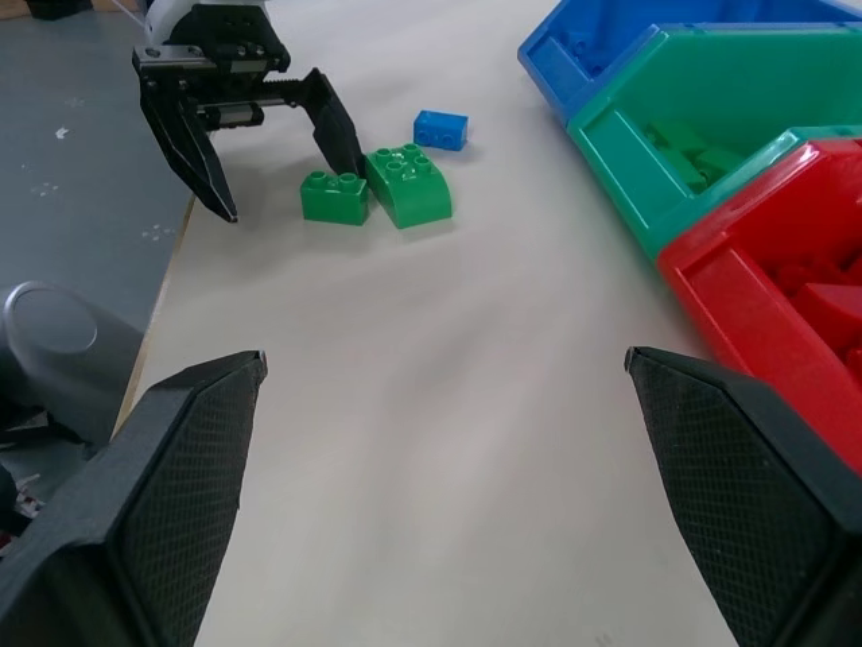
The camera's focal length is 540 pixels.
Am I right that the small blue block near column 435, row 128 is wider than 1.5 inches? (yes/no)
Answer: no
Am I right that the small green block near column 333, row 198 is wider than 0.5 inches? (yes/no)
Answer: yes
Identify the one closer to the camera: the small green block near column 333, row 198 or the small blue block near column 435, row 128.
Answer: small green block
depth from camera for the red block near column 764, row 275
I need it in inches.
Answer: 7.3
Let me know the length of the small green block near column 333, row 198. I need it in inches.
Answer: 1.3
